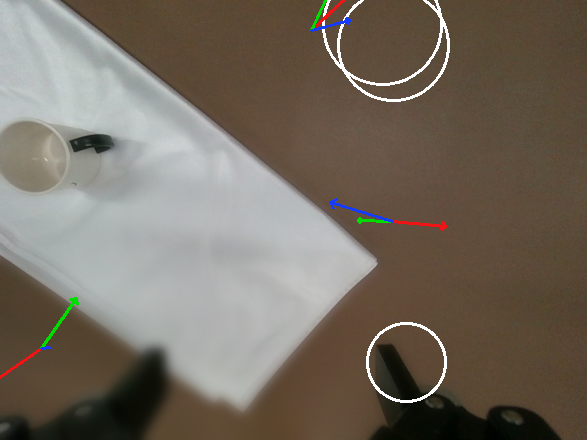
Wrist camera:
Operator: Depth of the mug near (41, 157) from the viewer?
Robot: ~51.2 cm
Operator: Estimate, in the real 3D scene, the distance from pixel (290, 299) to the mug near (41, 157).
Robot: ~42.3 cm
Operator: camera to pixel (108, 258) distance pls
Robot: ~54.2 cm
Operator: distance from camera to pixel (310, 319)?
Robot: ~56.2 cm
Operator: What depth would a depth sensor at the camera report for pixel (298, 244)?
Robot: ~54.1 cm
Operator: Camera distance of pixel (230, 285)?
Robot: ~55.1 cm
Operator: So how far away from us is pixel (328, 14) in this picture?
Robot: ~49.3 cm
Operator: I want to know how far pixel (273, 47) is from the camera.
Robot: ~49.9 cm
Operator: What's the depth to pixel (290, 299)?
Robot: ~55.6 cm
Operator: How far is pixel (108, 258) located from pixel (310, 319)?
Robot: ~32.7 cm
